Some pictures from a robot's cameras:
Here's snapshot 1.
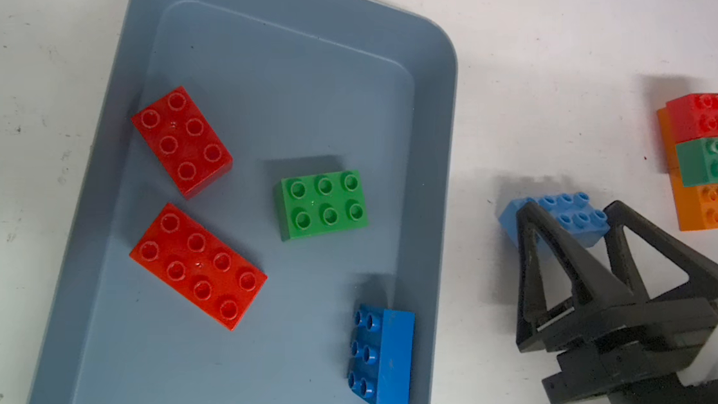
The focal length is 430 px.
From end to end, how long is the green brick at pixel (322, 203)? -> Lengthwise, the green brick at pixel (322, 203) comes in at around 0.050 metres.
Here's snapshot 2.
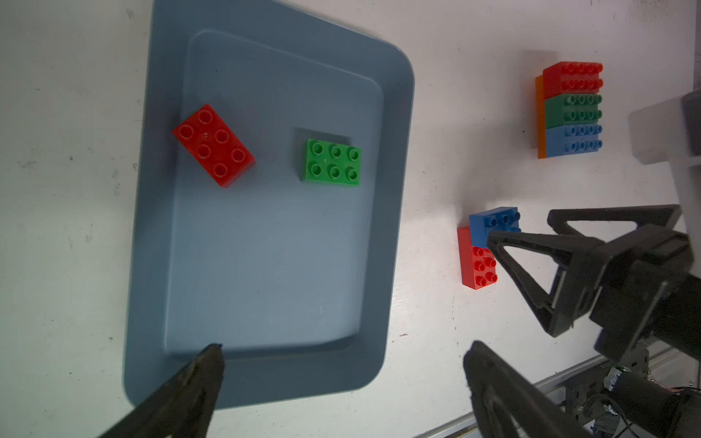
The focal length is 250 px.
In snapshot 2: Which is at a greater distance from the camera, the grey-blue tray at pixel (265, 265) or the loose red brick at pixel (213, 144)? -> Of the grey-blue tray at pixel (265, 265) and the loose red brick at pixel (213, 144), the one sitting further away is the grey-blue tray.
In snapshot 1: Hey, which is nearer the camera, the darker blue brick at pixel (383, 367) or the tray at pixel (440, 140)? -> Of the darker blue brick at pixel (383, 367) and the tray at pixel (440, 140), the camera is closer to the darker blue brick.
